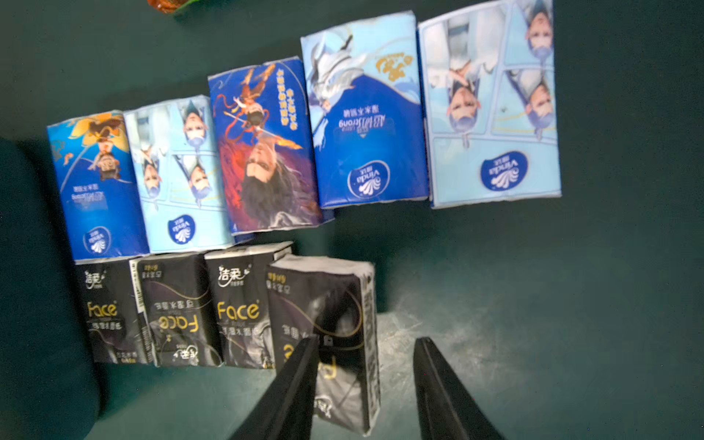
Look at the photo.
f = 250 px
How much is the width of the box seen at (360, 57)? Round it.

2 inches.

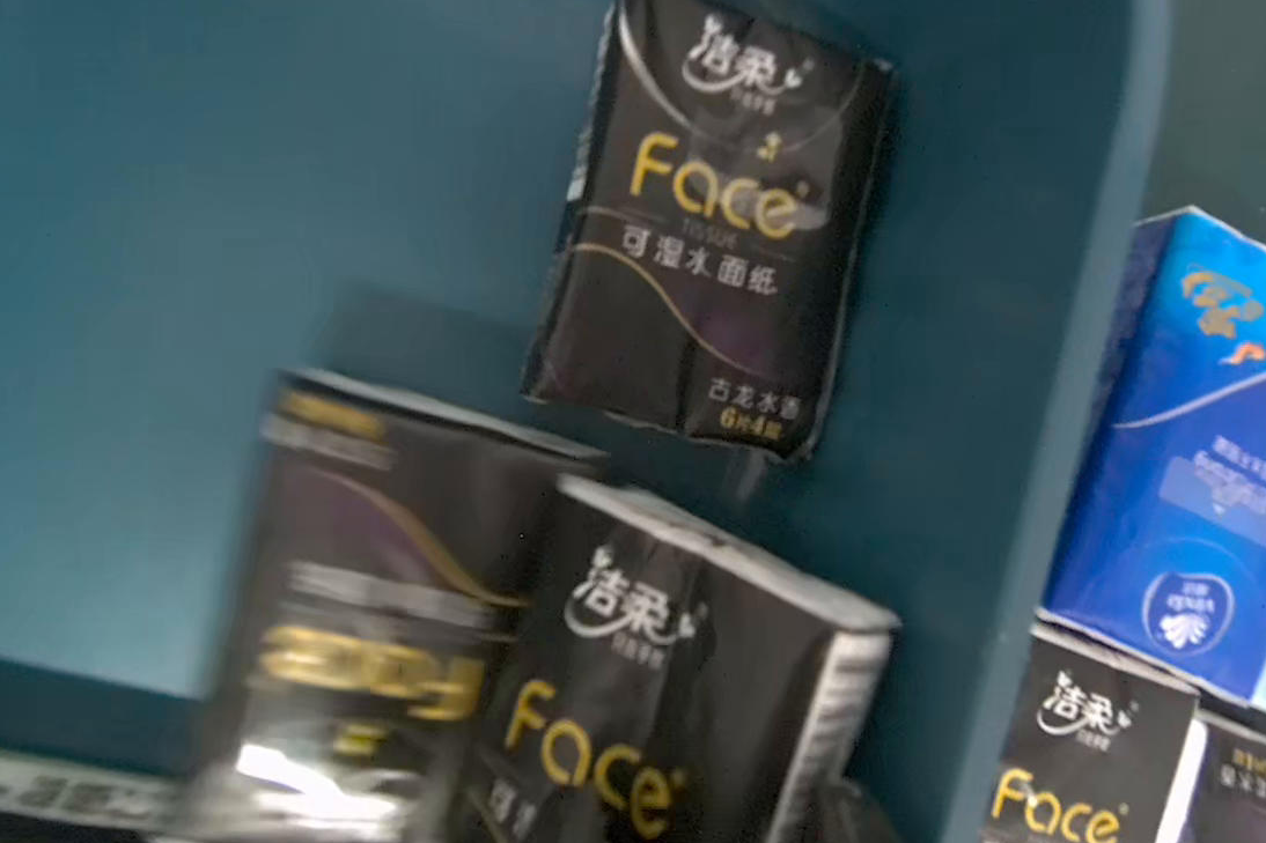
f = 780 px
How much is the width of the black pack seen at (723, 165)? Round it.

2 inches.

